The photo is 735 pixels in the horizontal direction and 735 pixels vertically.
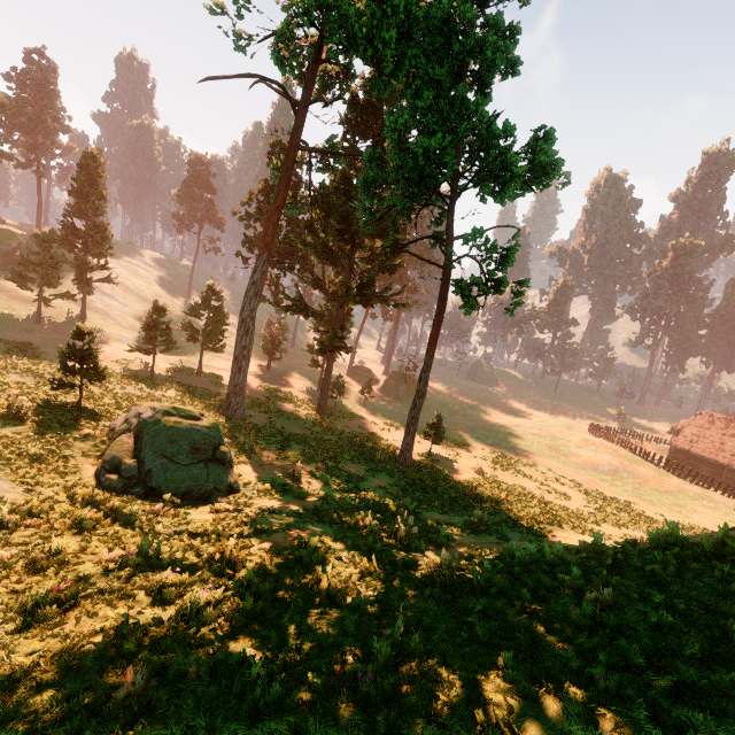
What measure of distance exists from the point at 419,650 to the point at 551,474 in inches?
1281

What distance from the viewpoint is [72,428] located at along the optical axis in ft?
43.0

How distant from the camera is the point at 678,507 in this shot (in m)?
32.2

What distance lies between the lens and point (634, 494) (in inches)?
1324

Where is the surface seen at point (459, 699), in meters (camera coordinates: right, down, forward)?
(1.05, 3.76, 4.16)

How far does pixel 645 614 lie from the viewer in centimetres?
509

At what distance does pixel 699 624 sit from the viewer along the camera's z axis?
468 cm

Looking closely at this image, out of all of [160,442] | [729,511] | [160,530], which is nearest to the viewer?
[160,530]

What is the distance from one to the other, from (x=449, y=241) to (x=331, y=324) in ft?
54.1

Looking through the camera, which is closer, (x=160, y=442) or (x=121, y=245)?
(x=160, y=442)

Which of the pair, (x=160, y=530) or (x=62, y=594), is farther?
(x=160, y=530)

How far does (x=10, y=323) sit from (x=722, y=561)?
46.0 meters

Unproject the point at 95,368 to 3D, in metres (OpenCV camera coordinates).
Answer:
(-11.37, 0.02, 15.38)

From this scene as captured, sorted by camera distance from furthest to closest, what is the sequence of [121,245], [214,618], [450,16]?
[121,245]
[450,16]
[214,618]

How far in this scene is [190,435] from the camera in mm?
11703

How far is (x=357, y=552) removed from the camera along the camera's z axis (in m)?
8.44

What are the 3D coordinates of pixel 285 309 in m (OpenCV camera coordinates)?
(-7.26, -5.13, 32.50)

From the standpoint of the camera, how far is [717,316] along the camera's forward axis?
76.9 m

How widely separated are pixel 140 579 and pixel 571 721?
6576 mm

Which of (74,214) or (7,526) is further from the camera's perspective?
(74,214)

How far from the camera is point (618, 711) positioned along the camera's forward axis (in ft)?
12.2

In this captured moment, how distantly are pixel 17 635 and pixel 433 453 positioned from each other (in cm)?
2801

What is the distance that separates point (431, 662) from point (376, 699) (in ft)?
3.08
